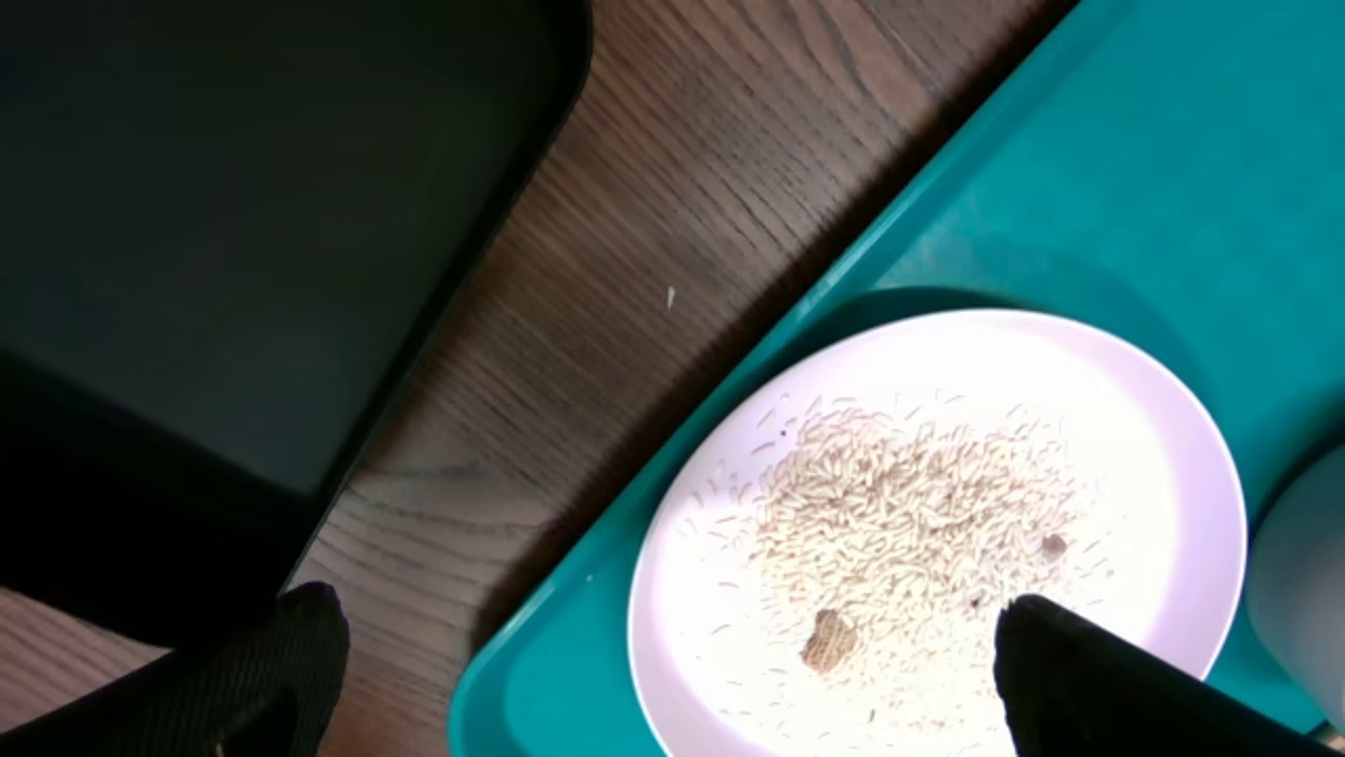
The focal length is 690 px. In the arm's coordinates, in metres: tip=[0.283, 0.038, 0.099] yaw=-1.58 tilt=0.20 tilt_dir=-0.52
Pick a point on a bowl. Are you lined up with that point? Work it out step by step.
Bowl: at (1011, 356)
Spot straight below the gripper: (635, 392)
Offset right in the image ≈ 0.107 m
Offset up in the image ≈ 0.012 m
Image right, in the arm's axes = (cos(yaw), sin(yaw)) = (cos(-1.58), sin(-1.58)) = (-0.009, -1.000)
Image up, in the arm's axes = (-sin(yaw), cos(yaw)) = (1.000, -0.009)
Move = offset right · image right + offset up · image up = 0.107 · (-0.009, -1.000) + 0.012 · (1.000, -0.009) = (0.011, -0.107) m
New position = tip + move = (0.283, 0.038) + (0.011, -0.107) = (0.294, -0.069) m
Length of the move = √(0.011² + (-0.107)²) = 0.108 m
Lined up (within 0.02 m)? 0.108 ≥ 0.02, so no
